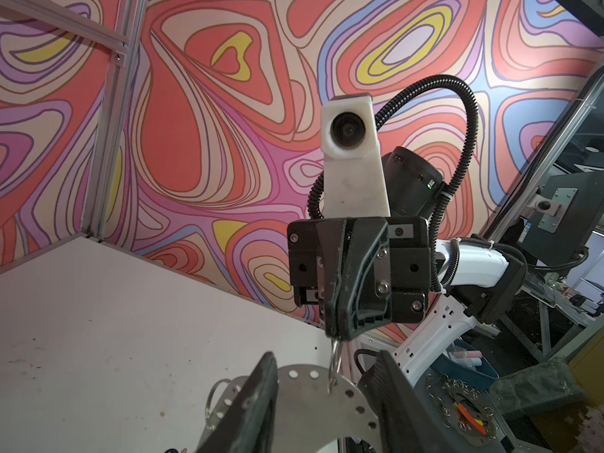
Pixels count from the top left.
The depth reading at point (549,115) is 58.0 cm.
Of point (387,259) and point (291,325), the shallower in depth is point (387,259).
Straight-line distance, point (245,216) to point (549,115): 83.0 cm.
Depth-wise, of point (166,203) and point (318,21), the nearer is point (318,21).
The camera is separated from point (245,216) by 72.3 cm.
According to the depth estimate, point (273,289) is 80.2 cm from the camera.
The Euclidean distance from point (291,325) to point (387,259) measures 60.1 cm.
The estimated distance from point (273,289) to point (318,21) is 66.8 cm.
